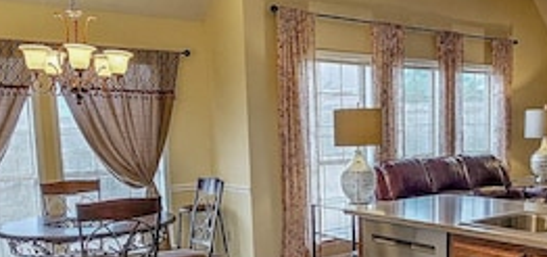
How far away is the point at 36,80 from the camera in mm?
4854

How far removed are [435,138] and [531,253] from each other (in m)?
4.39

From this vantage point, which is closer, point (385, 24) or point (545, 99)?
point (385, 24)

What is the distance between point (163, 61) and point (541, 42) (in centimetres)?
524

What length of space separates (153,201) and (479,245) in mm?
1891

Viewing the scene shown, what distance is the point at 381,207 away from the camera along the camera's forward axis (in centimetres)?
310

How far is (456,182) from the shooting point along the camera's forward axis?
6.00m

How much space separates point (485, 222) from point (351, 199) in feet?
8.41

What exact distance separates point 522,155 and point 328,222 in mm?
3281

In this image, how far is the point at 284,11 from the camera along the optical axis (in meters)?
5.29

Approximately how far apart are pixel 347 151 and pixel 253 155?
130 cm

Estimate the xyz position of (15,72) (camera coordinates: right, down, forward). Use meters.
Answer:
(-2.03, -0.42, 4.77)

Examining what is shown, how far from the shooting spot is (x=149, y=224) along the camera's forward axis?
3694 mm

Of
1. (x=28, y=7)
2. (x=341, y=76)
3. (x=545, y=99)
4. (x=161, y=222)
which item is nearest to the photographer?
(x=161, y=222)

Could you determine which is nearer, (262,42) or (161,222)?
(161,222)

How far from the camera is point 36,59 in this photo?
3.38 m

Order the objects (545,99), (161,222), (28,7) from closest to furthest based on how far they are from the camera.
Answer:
(161,222), (28,7), (545,99)

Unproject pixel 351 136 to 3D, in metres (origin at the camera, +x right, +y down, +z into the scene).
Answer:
(0.67, 0.08, 4.68)

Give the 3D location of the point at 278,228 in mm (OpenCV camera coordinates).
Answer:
(64, 959, 5269)

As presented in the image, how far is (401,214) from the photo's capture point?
2.92m

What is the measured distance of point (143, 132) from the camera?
5296mm

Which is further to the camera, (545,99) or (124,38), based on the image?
(545,99)

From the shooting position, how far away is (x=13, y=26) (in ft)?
16.0
